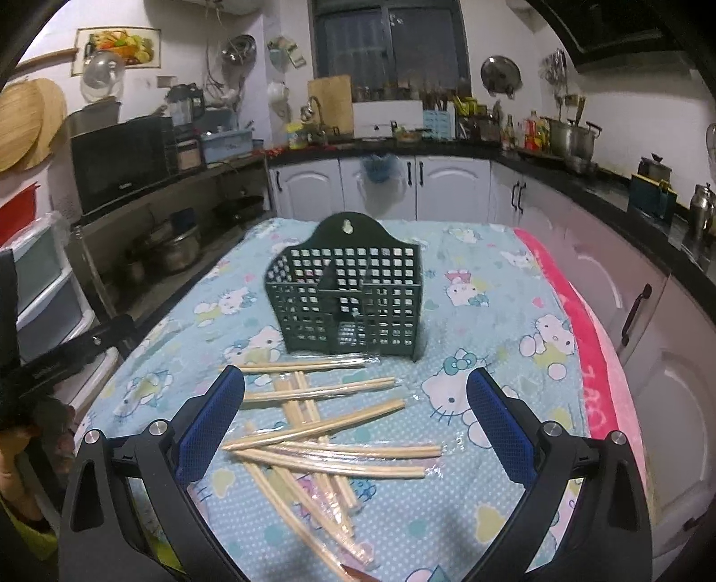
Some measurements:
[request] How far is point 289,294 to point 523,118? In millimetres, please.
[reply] That's roughly 2050 mm.
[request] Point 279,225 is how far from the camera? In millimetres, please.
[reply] 782 mm, roughly.
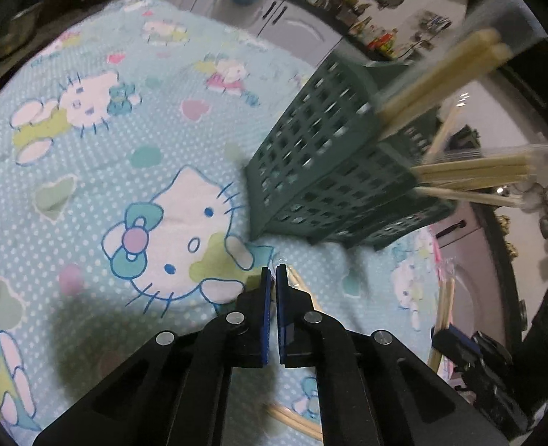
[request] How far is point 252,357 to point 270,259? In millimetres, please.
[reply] That's roughly 94 mm.
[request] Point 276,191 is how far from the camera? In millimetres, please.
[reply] 141 mm, roughly.
